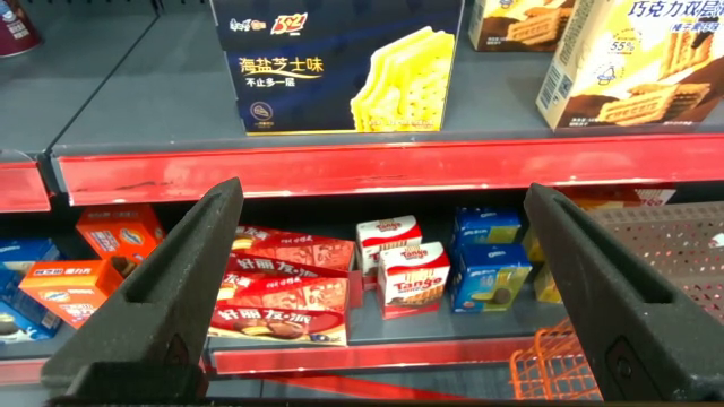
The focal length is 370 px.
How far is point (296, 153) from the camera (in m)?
0.310
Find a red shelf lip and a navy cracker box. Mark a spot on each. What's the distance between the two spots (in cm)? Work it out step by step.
Red shelf lip: at (393, 167), depth: about 32.9 cm
Navy cracker box: at (341, 62), depth: about 26.9 cm
Gap in the image plane: about 8.3 cm
Depth gap = 32.9 - 26.9 = 6.0 cm
Total distance = sqrt(gap in the image plane^2 + depth gap^2) = sqrt(8.3^2 + 6.0^2) = 10.2 cm
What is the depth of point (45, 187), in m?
0.301
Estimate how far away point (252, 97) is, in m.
0.285
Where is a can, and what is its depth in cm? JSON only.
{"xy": [18, 34], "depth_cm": 40.9}
